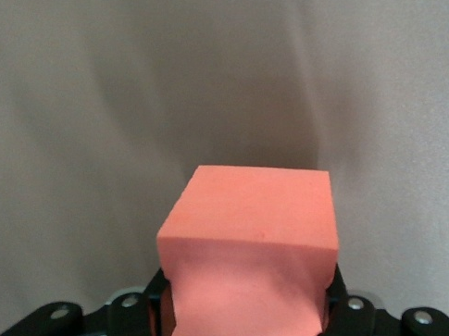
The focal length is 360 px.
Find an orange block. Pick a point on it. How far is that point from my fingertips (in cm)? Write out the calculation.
Where the fingertips would meet: pixel (252, 281), depth ~ 16.4 cm
Orange block: pixel (248, 236), depth ~ 11.7 cm
Forward = object depth - fingertip depth = 11.7 - 16.4 = -4.7 cm
Right of the fingertips ~ 0.2 cm
Down from the fingertips ~ -3.3 cm
Straight-line distance = sqrt(forward**2 + right**2 + down**2) = sqrt((-4.7)**2 + 0.2**2 + (-3.3)**2) = 5.7 cm
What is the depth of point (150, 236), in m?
0.228
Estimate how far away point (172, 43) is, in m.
0.185
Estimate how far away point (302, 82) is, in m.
0.175
